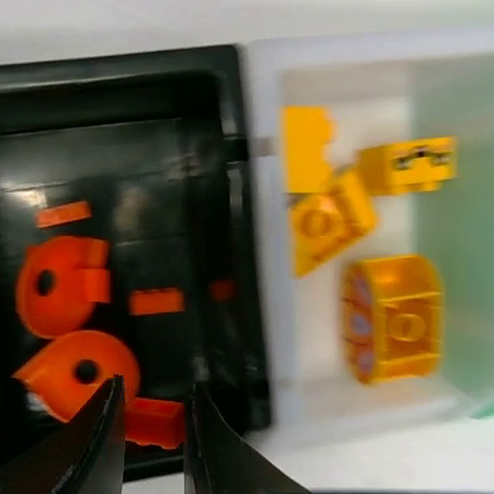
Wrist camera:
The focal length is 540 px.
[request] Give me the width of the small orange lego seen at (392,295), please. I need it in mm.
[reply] 46
